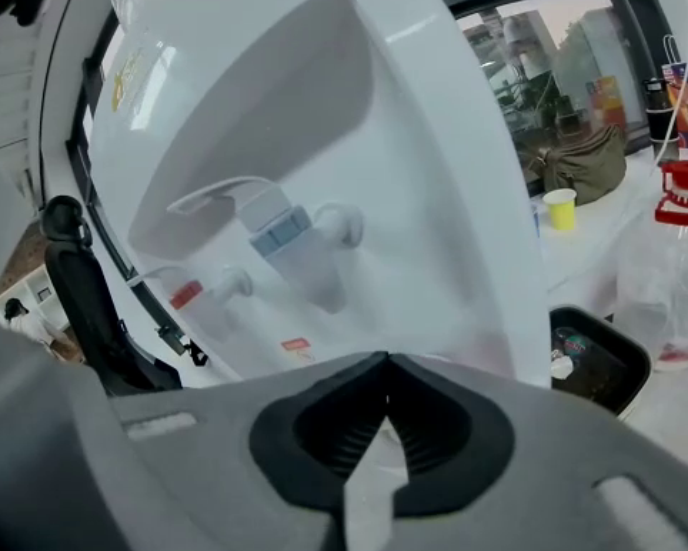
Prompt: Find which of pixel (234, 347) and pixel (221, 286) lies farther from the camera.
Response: pixel (234, 347)

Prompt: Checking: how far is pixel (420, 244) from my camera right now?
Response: 10.5 cm

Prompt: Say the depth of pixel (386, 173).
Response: 9.1 cm

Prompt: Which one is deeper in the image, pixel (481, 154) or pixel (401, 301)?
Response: pixel (401, 301)

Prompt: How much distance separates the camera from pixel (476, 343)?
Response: 12.6 cm

